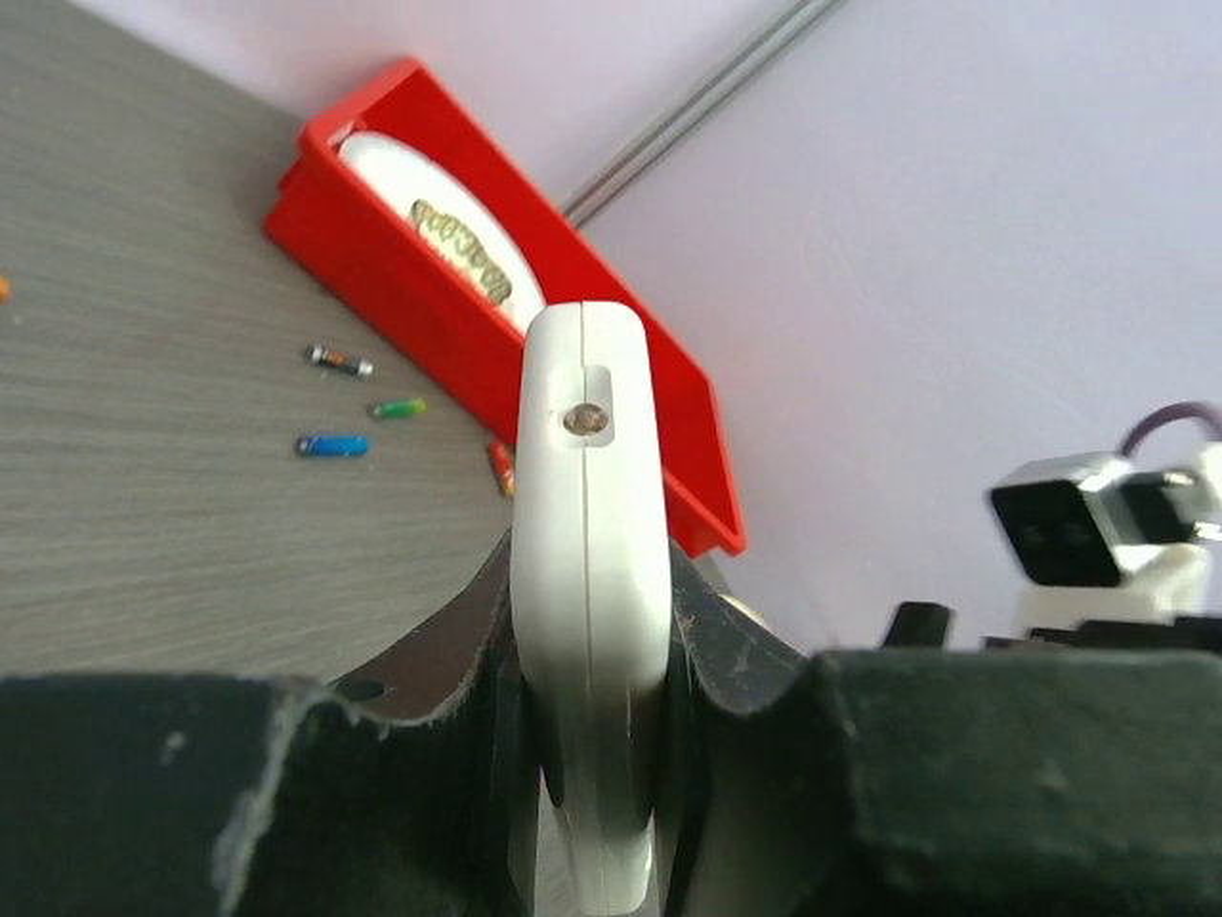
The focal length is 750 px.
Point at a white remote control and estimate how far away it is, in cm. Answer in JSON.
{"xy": [592, 545], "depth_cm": 7.7}
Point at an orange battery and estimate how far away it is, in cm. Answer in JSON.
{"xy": [499, 453], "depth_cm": 54.5}
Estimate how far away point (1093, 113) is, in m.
0.66
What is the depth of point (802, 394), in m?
0.78
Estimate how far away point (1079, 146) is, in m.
0.67
